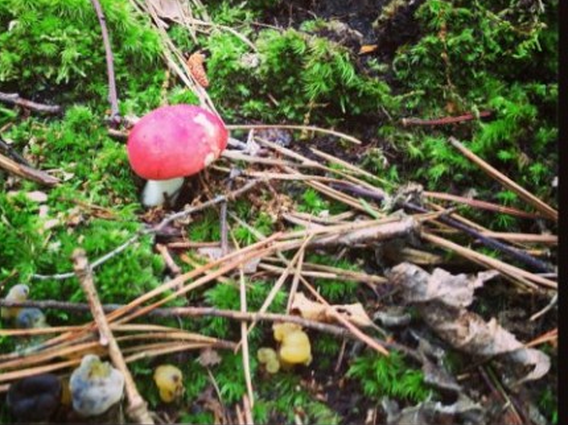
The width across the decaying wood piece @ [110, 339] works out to 0.6 centimeters.
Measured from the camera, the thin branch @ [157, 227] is 36.5 centimeters away.
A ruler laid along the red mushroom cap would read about 4.2 centimeters.
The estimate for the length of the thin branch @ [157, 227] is 10.5 centimeters.
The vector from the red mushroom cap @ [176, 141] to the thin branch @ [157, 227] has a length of 3.8 centimeters.
